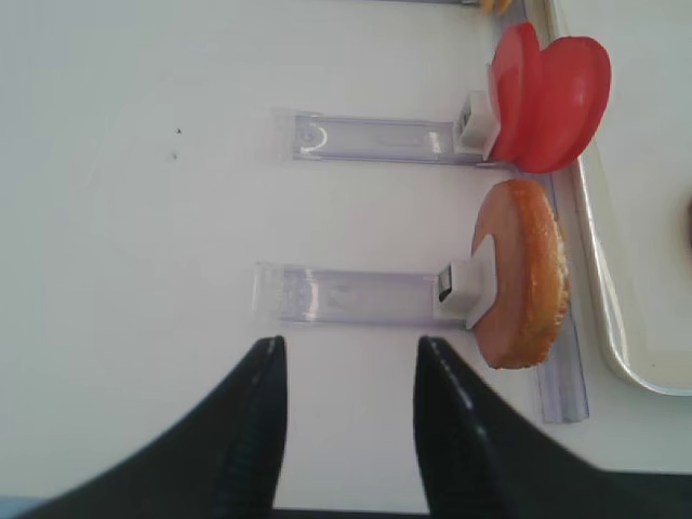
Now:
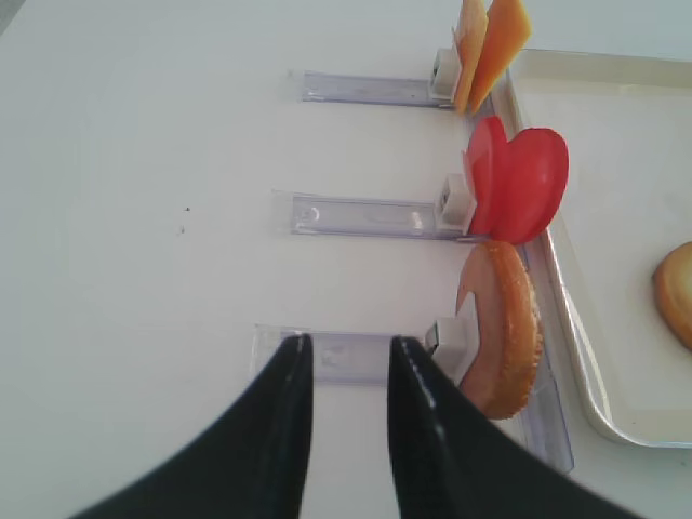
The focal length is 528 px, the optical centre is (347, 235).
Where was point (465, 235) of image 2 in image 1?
[485, 160]
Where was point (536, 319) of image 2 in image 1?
[563, 275]
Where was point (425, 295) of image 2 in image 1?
[439, 229]
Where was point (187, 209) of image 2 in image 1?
[179, 131]
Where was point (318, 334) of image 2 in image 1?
[322, 272]
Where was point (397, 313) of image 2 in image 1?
[408, 248]
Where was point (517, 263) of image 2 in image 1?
[545, 210]
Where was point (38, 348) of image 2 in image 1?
[29, 287]
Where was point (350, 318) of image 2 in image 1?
[358, 254]
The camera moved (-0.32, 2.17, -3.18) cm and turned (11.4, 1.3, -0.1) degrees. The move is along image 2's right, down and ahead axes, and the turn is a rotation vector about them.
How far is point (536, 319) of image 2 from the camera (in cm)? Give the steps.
In image 1: (563, 275)
Lens distortion: small
Corrected for the turn = (563, 275) rotated by (-11.4, -1.3, 0.1) degrees = (556, 383)
Shift in y = 383 - 319 = 64 px
Pixels from centre = 383 - 235 = 148 px
Depth = (focal length * move down - pixels from centre * move ahead) / shift = (528 * 2.17 - 148 * (-3.18)) / 64 = (1145.76 - (-470.64)) / 64 = 1616.4 / 64 = 25.3 cm
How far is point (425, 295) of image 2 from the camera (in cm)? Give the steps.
In image 1: (439, 229)
Lens distortion: small
Corrected for the turn = (439, 229) rotated by (-11.4, -1.3, 0.1) degrees = (428, 335)
Shift in y = 335 - 295 = 40 px
Pixels from centre = 335 - 235 = 100 px
Depth = (focal length * move down - pixels from centre * move ahead) / shift = (528 * 2.17 - 100 * (-3.18)) / 40 = (1145.76 - (-318)) / 40 = 1463.76 / 40 = 36.6 cm
